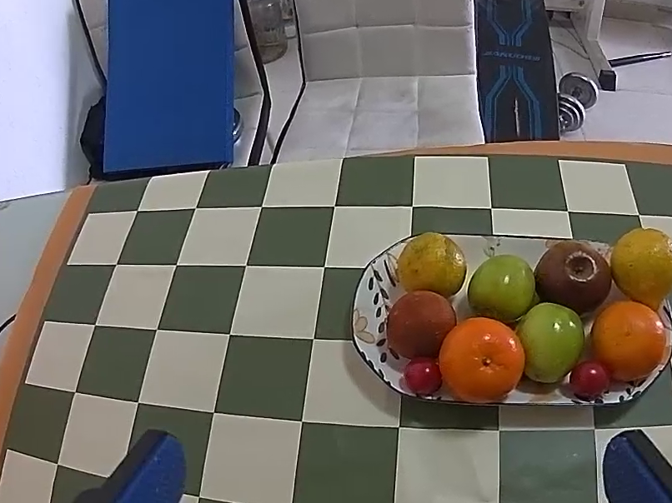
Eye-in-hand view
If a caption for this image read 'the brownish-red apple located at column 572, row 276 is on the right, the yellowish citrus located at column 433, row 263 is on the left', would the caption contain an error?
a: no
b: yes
a
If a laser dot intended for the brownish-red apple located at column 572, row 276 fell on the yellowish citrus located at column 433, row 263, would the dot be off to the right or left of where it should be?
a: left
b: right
a
